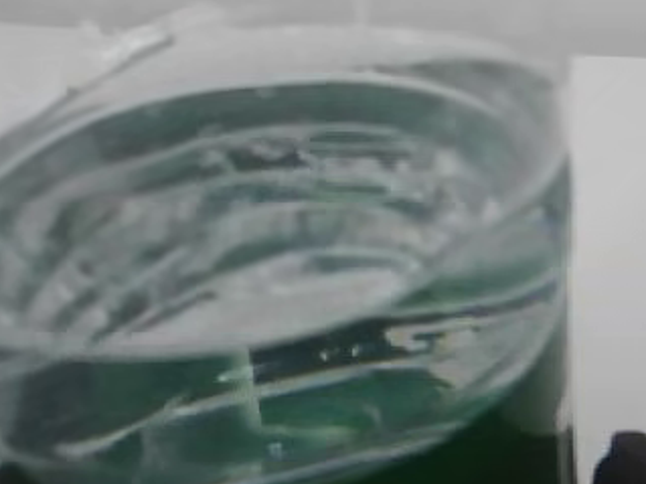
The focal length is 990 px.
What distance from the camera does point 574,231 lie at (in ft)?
0.790

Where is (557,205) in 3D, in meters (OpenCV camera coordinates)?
(0.060, -0.009, 0.252)

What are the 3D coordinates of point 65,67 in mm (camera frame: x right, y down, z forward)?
(-105, -71, 408)

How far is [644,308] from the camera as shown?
0.691ft

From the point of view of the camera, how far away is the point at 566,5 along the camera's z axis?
33.7 centimetres

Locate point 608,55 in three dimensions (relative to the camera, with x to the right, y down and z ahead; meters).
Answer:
(0.096, -0.063, 0.336)

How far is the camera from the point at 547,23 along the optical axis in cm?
34.4

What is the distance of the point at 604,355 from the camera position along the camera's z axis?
200mm

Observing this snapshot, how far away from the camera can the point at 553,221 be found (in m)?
0.245

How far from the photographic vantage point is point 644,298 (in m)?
0.213

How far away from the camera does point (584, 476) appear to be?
173 millimetres

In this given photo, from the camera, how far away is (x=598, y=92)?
307 millimetres
